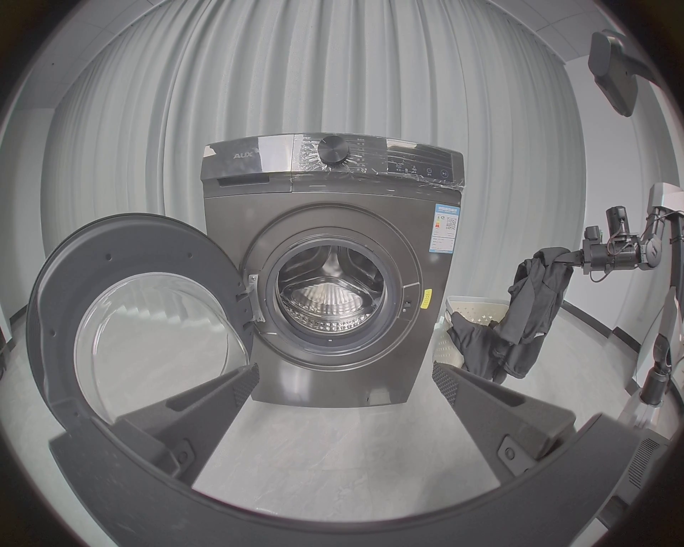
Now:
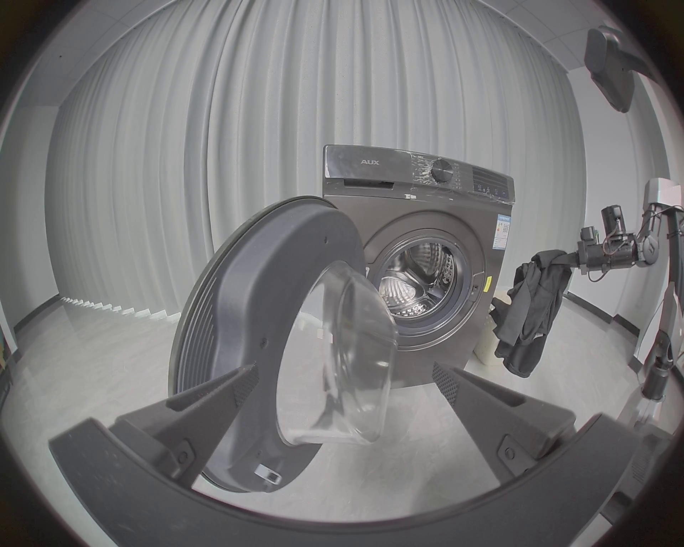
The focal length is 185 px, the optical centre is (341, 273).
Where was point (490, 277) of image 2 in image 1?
[429, 289]
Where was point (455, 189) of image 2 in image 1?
[356, 172]
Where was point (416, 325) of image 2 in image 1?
[334, 343]
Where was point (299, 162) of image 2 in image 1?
hidden
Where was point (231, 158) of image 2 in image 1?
[184, 162]
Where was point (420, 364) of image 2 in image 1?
[347, 386]
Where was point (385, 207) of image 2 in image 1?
[265, 205]
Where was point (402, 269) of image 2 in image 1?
[342, 275]
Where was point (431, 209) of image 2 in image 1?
[324, 202]
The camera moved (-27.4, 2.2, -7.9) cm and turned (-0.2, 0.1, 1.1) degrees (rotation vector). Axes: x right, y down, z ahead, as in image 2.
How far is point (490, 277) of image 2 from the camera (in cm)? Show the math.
Same point in image 1: (429, 289)
Lens distortion: too large to triangulate
Estimated depth ≈ 51.7 cm
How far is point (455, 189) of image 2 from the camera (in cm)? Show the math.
Same point in image 1: (356, 172)
Lens distortion: too large to triangulate
Estimated depth ≈ 41.3 cm
